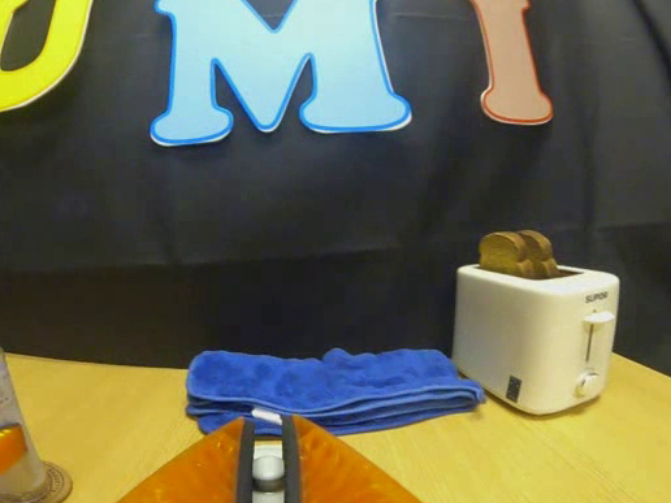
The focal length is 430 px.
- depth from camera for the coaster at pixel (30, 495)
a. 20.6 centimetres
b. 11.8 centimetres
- a.
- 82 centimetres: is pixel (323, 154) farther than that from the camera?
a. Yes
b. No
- b.
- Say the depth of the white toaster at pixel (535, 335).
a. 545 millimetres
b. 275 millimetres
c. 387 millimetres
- c.
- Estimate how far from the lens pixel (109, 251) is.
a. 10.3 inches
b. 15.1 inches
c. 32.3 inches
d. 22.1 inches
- d.
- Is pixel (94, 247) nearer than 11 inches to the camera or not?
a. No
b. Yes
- a.
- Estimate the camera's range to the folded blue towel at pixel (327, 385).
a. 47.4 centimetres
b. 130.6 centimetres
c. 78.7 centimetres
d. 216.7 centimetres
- a.
